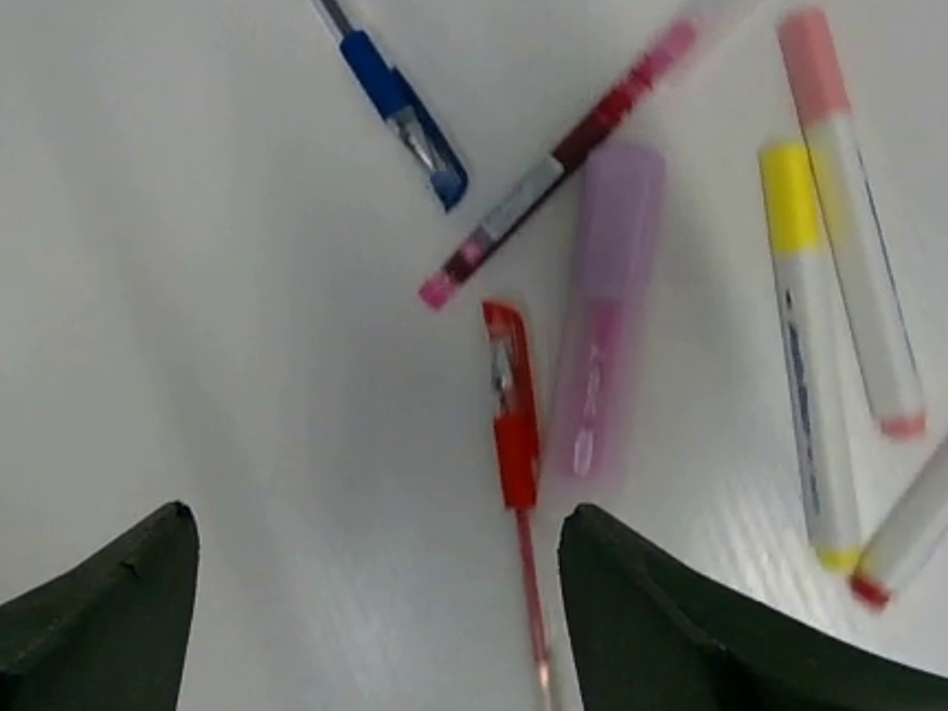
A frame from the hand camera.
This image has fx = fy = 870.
Sweeping your eyes across the image from left to right, which do you reach first, the blue pen at x=385, y=84 or the white pen at x=788, y=192?
Answer:
the blue pen
If each half of the frame held a separate inventory, which half's inventory, left or right, would contain the white pen at x=788, y=192?
Answer:
right
